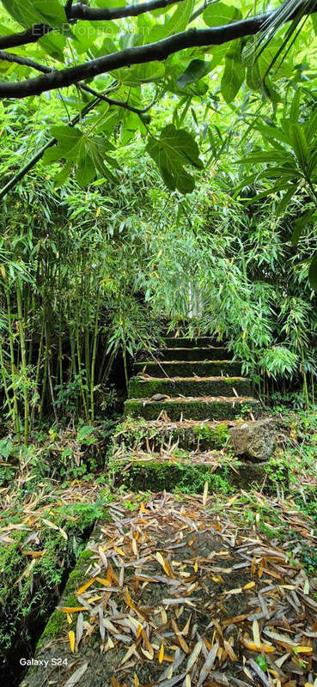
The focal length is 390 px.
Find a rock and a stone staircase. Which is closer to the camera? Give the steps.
Rock: pixel (254, 439), depth ≈ 300.6 cm
Stone staircase: pixel (183, 419), depth ≈ 344.2 cm
Compare the depths: 300.6 < 344.2
Answer: rock
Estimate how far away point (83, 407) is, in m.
3.824
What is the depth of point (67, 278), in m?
3.448
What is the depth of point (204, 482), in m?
2.885
